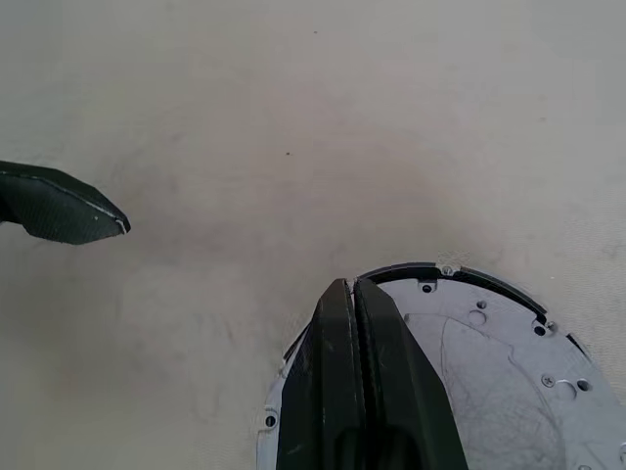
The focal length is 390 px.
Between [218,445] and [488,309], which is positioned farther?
[218,445]

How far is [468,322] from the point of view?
3.95 inches

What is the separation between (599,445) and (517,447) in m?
0.017

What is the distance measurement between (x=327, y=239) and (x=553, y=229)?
92mm

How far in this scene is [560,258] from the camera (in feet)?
0.484

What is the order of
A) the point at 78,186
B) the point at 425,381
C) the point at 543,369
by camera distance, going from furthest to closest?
1. the point at 78,186
2. the point at 543,369
3. the point at 425,381

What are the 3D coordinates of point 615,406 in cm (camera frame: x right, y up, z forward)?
(7.1, -4.0, 8.8)

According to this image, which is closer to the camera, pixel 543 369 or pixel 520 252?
pixel 543 369

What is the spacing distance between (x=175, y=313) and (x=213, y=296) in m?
0.018

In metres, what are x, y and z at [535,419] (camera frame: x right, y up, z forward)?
(0.051, -0.042, 0.086)

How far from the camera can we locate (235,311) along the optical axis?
0.162 meters

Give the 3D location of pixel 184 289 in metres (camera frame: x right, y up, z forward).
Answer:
(-0.055, -0.025, 0.171)

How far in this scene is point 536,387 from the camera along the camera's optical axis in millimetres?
89

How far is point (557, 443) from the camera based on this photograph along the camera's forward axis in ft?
0.271

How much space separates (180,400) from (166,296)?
0.150 ft

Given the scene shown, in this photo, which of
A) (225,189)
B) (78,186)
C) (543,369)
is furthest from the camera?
(225,189)

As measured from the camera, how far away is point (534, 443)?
0.273 feet

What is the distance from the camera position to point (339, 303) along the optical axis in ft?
0.272

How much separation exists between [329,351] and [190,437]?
0.322 ft

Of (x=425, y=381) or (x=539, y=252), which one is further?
(x=539, y=252)

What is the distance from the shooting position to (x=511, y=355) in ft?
0.306

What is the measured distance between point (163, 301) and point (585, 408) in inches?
5.99

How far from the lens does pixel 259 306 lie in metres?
0.161
